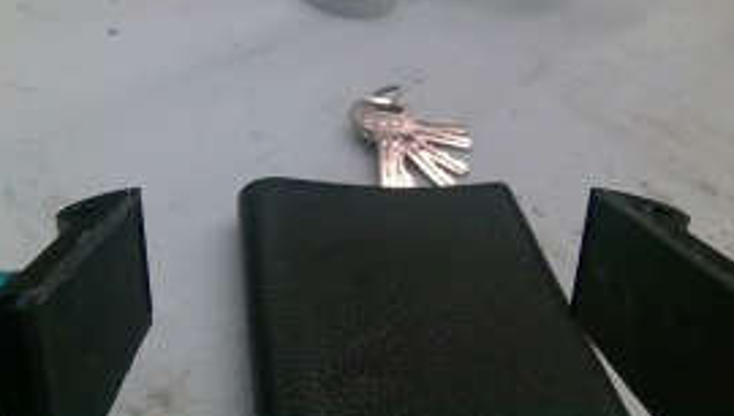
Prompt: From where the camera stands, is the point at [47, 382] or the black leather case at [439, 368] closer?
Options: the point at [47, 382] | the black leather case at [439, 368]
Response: the point at [47, 382]

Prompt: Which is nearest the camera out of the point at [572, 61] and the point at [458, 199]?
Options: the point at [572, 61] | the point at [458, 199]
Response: the point at [458, 199]

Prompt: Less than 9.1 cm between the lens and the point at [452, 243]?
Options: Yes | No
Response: No

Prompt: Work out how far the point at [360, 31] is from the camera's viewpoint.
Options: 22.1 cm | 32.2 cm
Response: 32.2 cm

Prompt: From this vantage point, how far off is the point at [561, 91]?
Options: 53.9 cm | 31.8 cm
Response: 31.8 cm

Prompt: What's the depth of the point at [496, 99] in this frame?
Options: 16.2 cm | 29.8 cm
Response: 29.8 cm

